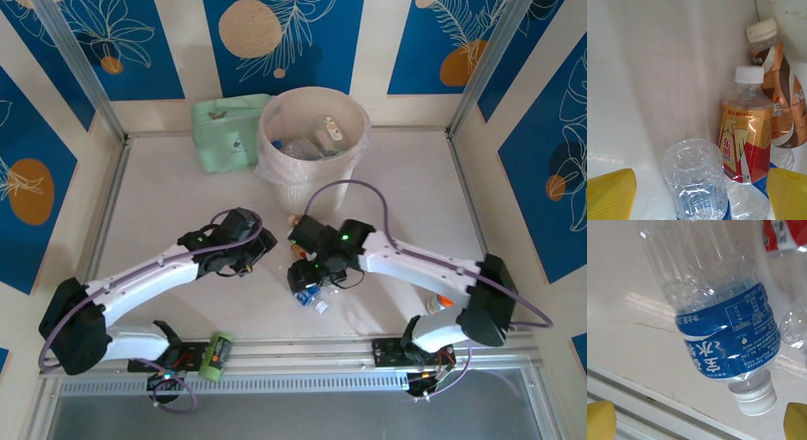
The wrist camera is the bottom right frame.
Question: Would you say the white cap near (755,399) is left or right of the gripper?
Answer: right

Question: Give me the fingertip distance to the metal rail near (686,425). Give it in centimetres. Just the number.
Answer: 16.5

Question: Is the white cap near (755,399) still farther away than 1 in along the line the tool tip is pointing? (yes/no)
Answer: yes

